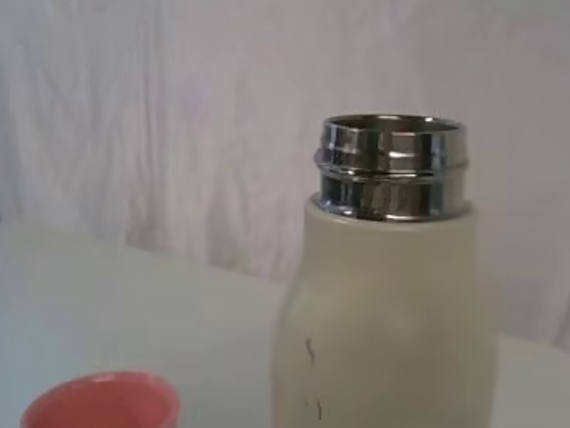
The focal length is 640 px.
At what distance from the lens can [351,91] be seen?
0.651m

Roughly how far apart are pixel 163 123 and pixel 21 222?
0.263 meters

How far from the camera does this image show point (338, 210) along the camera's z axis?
0.535 feet

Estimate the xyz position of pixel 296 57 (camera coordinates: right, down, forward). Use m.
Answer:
(0.014, -0.163, 0.682)

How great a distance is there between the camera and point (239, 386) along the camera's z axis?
1.545ft

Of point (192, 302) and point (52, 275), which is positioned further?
point (52, 275)

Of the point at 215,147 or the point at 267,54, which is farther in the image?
the point at 215,147

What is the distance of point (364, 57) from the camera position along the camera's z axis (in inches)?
25.02

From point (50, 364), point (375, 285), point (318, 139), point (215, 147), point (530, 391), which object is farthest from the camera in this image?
point (215, 147)

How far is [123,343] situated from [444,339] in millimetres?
433

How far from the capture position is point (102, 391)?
32.0 centimetres

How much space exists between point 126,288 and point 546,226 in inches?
16.36

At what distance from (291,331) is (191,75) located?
0.640 m

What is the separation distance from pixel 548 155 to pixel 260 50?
1.073 ft

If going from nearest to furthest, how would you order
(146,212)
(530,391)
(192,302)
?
1. (530,391)
2. (192,302)
3. (146,212)

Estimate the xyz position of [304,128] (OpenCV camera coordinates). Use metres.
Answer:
(0.022, -0.091, 0.692)

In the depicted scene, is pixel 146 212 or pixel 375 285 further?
pixel 146 212

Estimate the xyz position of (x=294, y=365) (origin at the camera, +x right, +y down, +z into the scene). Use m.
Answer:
(0.003, 0.040, 0.166)

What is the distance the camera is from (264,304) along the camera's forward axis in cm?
61.9

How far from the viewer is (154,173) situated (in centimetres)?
83.3

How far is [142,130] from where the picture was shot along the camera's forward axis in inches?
32.72

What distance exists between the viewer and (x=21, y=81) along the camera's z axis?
37.07 inches
